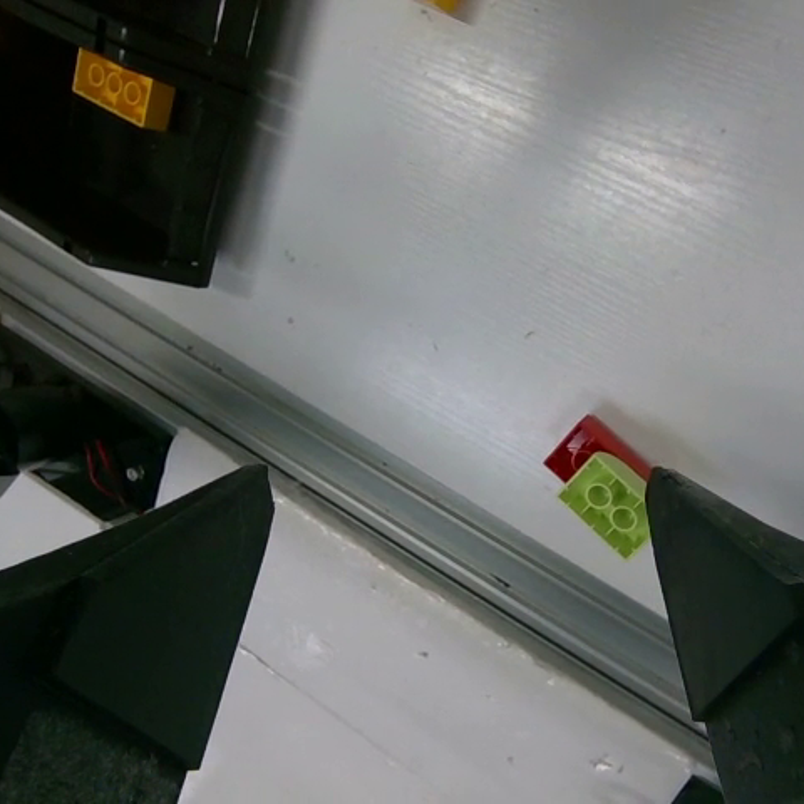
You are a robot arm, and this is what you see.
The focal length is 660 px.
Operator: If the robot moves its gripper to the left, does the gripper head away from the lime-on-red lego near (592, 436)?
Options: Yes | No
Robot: Yes
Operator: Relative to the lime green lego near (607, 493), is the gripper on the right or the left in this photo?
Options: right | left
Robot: left
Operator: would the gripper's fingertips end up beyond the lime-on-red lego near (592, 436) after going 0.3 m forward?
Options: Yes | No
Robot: Yes
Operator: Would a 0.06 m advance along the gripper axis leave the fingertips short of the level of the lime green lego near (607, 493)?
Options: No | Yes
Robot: Yes
